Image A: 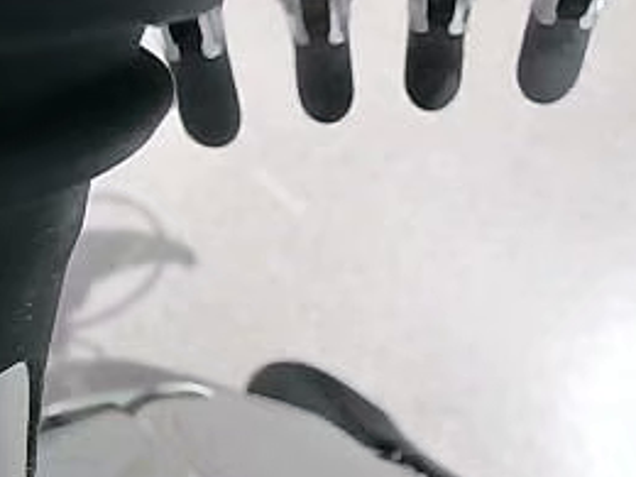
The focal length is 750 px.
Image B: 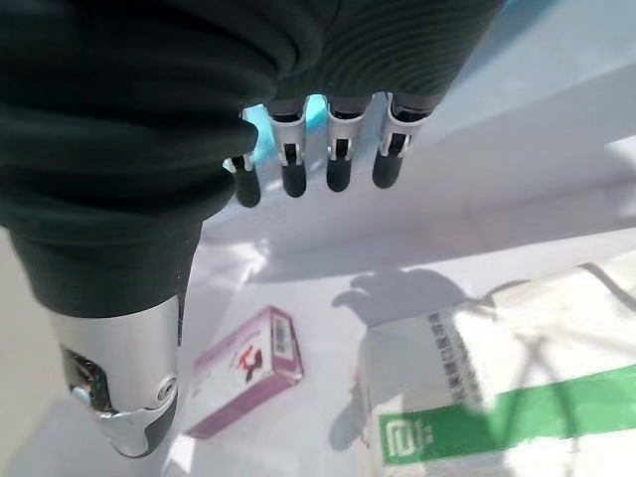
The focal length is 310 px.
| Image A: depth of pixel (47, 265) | 0.06 m |
